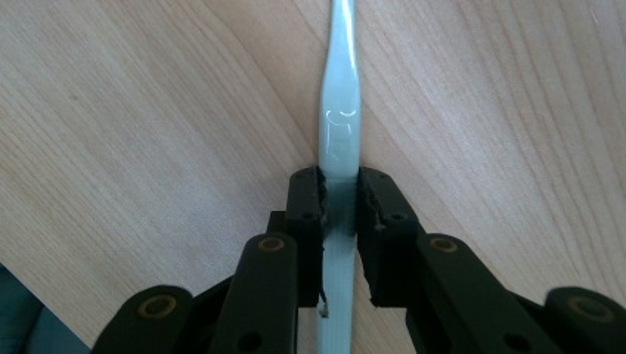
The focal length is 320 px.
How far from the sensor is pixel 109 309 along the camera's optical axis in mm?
122

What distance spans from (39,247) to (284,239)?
103mm

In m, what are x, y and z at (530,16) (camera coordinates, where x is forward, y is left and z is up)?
(0.094, -0.064, 0.047)

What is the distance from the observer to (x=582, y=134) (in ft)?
0.339

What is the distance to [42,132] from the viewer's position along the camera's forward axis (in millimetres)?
104

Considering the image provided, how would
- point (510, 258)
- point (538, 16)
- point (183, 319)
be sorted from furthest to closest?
1. point (510, 258)
2. point (538, 16)
3. point (183, 319)

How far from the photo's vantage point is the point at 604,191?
0.108 m

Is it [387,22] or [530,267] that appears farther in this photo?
[530,267]

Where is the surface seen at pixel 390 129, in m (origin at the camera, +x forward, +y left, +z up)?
(0.103, -0.025, 0.015)

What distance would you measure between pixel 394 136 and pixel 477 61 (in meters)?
0.033

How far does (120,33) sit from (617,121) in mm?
158

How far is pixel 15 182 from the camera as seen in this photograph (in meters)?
0.109

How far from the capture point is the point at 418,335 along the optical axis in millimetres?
67

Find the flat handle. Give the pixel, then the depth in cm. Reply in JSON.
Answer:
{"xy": [340, 111], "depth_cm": 9.8}

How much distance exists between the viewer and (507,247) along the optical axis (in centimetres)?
11.5

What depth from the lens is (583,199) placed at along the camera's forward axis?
10.9 centimetres

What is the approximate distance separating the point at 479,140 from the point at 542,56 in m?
0.030
